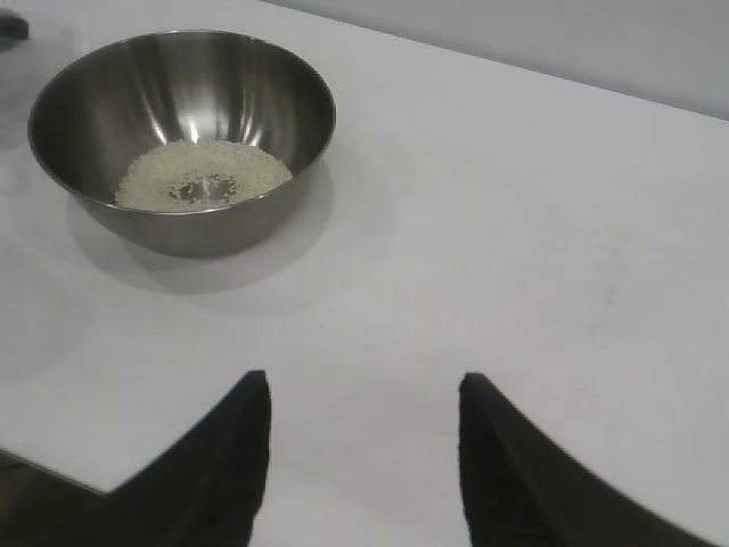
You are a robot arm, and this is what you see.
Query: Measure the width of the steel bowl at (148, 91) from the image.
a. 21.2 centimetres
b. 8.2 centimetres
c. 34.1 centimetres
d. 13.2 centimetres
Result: a.
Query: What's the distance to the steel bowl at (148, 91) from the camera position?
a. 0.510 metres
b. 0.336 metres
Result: a.
